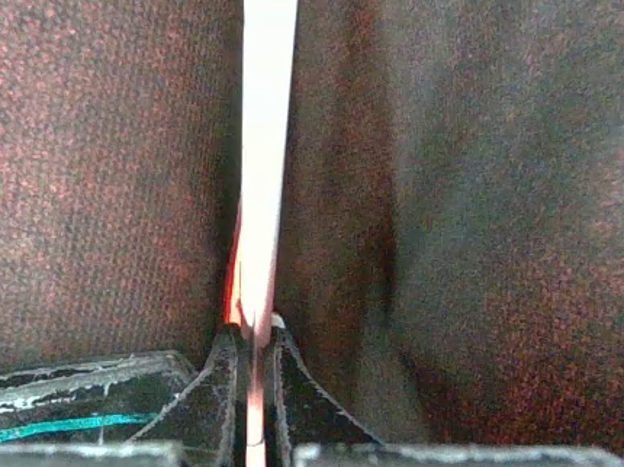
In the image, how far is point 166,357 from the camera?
4.21 inches

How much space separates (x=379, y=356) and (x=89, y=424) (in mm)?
74

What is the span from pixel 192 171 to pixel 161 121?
0.012 metres

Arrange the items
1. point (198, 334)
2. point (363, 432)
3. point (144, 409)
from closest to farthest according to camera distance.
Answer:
point (363, 432) → point (144, 409) → point (198, 334)

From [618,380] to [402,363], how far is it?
5.0 cm

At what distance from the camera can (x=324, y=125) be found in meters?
0.147

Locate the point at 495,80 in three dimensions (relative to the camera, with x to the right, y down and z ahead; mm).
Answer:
(38, -32, 123)

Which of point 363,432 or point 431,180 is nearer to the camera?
point 363,432

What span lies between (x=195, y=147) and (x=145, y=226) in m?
0.020

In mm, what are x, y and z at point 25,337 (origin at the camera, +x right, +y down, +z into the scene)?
(-50, 18, 94)

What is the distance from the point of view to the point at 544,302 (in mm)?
109

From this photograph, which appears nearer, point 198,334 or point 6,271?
point 6,271

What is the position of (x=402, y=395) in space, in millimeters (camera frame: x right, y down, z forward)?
(22, 39, 137)

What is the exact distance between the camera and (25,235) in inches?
3.59

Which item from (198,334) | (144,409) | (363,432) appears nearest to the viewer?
(363,432)

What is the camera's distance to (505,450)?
3.5 cm

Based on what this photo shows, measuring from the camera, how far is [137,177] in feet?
0.342

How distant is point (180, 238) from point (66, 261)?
0.024 m

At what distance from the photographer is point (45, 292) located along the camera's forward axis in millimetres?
95

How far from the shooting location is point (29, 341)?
0.094 metres

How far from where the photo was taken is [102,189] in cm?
9.9

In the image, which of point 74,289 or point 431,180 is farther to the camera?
point 431,180
